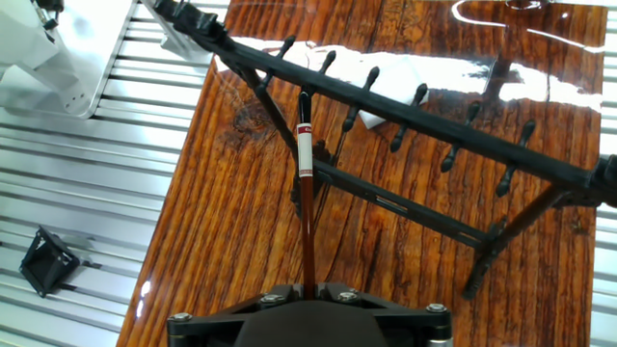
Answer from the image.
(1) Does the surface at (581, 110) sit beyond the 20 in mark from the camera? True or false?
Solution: true
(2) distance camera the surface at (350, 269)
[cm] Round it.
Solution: The surface at (350, 269) sits about 60 cm away.
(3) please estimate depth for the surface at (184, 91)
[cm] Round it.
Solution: Depth: 75 cm.
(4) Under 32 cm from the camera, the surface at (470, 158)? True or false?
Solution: false
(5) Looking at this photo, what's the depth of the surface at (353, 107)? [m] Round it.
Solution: About 0.30 m from the camera.
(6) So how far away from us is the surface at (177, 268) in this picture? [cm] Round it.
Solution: Approximately 65 cm.
